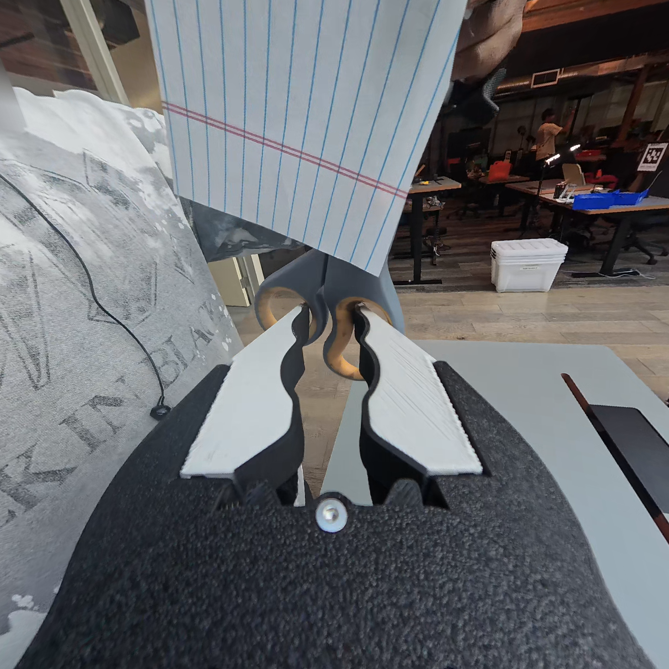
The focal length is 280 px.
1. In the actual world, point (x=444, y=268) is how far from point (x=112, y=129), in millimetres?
3849 millimetres
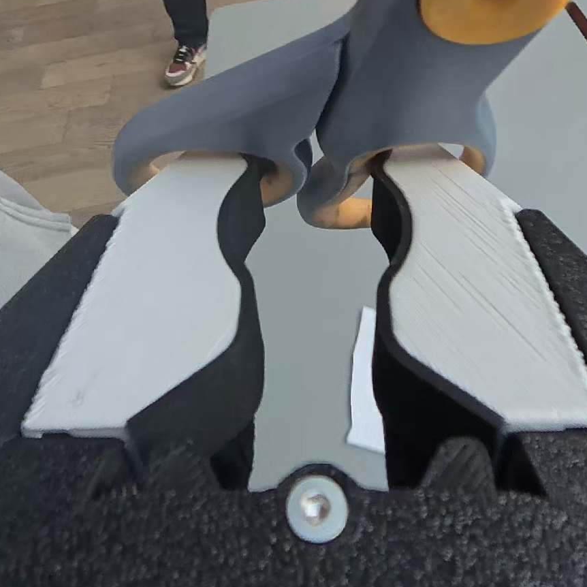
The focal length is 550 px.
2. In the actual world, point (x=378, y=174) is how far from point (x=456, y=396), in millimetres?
47 millimetres
